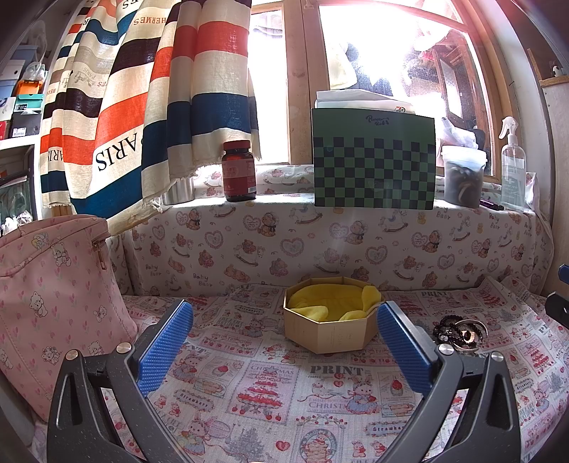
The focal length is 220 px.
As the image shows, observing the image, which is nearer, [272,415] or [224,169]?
[272,415]

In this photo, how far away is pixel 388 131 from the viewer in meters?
0.233

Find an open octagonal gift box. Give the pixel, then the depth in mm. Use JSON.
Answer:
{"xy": [329, 326], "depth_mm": 199}

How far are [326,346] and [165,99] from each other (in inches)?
15.15

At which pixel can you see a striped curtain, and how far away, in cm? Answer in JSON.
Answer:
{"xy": [142, 100], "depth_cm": 29.7}

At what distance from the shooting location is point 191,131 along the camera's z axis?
0.911 feet

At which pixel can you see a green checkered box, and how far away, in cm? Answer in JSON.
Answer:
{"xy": [373, 160], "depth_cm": 25.2}

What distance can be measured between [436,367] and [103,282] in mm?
299

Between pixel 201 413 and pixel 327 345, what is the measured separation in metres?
0.143

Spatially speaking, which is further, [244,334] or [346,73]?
[346,73]

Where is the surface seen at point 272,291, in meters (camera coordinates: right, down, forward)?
(-0.017, 0.089, 0.355)

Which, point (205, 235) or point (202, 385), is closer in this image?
point (202, 385)

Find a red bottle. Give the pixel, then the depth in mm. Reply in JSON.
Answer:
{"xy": [239, 171], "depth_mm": 339}

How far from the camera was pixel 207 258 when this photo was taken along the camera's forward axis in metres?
0.371

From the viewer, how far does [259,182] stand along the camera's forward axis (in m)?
0.422

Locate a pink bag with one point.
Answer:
[53, 296]

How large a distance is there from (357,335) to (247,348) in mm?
125

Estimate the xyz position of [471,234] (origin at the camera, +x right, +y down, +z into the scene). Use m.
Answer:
(0.323, -0.005, 0.273)

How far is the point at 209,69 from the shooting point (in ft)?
0.793

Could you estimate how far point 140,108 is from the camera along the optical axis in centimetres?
30.1

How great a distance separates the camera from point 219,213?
0.343 meters

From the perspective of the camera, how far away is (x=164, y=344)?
74mm
